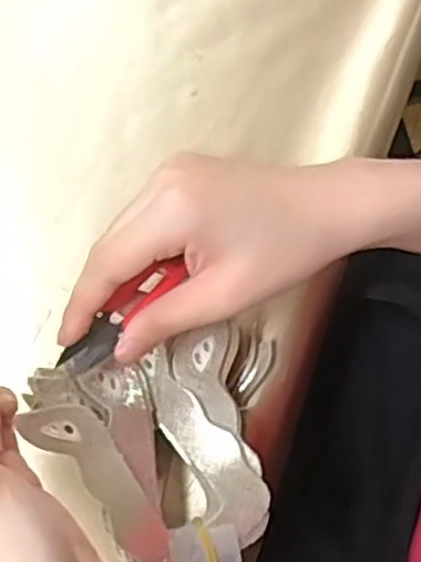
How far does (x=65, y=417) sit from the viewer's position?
0.337m

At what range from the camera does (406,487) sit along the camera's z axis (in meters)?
0.477

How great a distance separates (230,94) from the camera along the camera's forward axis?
0.431 metres

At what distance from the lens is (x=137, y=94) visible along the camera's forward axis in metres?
0.425

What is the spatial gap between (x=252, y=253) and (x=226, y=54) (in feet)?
0.576

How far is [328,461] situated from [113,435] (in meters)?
0.193

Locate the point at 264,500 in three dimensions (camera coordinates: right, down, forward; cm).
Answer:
(2.4, 10.4, 35.7)

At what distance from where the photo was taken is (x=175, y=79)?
42.9 cm

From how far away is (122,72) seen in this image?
42.6cm

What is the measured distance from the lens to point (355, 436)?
0.491 m

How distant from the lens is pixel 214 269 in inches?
12.26

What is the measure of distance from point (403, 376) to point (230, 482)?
0.184 meters

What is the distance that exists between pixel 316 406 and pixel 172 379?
16.3 centimetres

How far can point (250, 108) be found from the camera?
16.97 inches

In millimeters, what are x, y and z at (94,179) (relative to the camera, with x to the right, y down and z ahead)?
(-68, -59, 417)

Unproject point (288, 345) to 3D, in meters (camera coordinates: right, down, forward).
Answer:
(0.041, 0.034, 0.404)

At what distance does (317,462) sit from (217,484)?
0.149 metres
